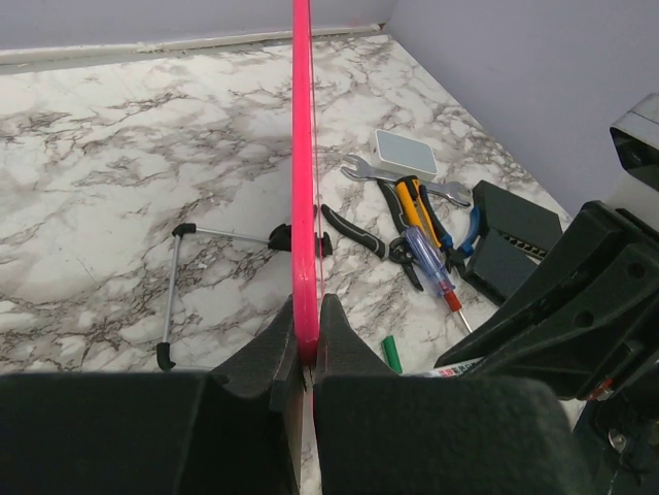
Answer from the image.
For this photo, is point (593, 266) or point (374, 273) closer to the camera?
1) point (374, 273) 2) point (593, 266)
2
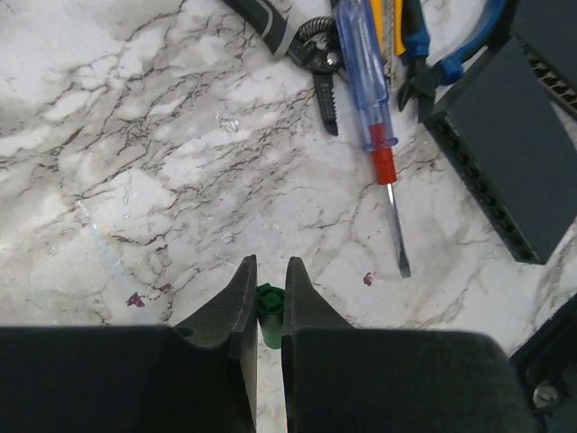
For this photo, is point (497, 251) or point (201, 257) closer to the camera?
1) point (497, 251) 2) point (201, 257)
2
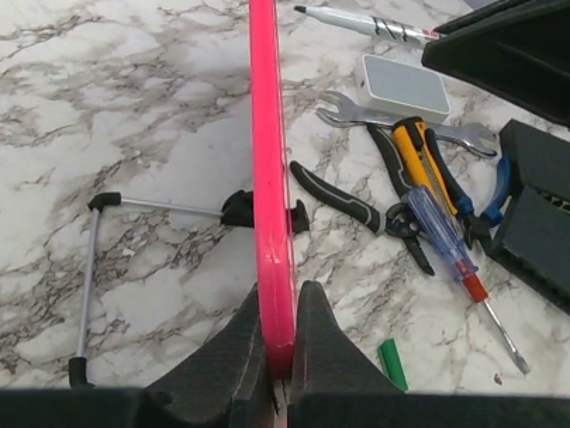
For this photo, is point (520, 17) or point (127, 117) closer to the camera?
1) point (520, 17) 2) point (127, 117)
1
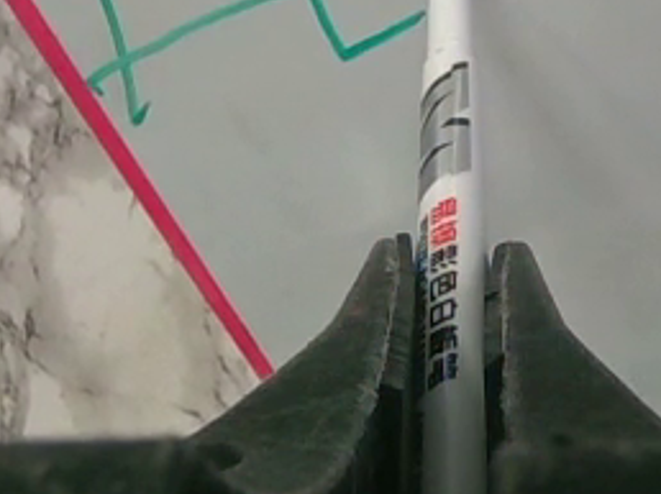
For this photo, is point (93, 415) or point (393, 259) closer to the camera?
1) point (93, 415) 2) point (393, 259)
2
